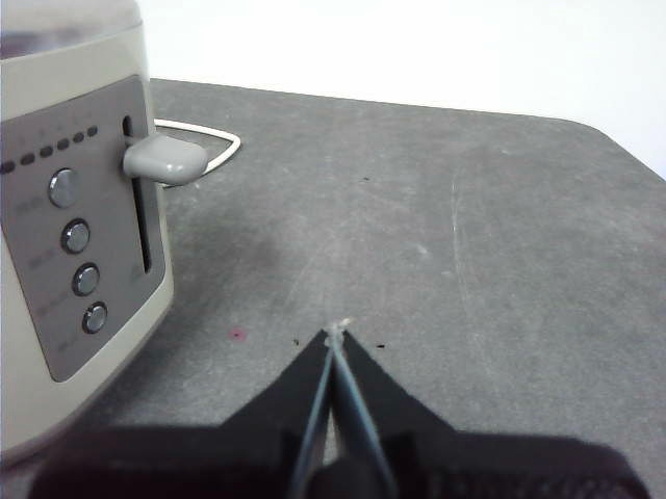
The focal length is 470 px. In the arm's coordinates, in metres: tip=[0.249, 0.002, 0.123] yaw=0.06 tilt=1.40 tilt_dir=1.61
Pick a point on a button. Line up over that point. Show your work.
Button: at (63, 188)
Going straight down, the gripper lands: below the image
Error right in the image ≈ -0.101 m
Error up in the image ≈ 0.055 m
Image right, in the arm's axes = (cos(yaw), sin(yaw)) = (cos(0.06), sin(0.06)) = (0.998, 0.060)
Image up, in the arm's axes = (-sin(yaw), cos(yaw)) = (-0.060, 0.998)
Move = error right × image right + error up × image up = -0.101 × (0.998, 0.060) + 0.055 × (-0.060, 0.998) = (-0.104, 0.049) m
New position = tip + move = (0.249, 0.002) + (-0.104, 0.049) = (0.145, 0.051) m
Distance to move = √((-0.104)² + 0.049²) = 0.115 m
Lined up before the move (within 0.02 m)? 0.115 ≥ 0.02, so no
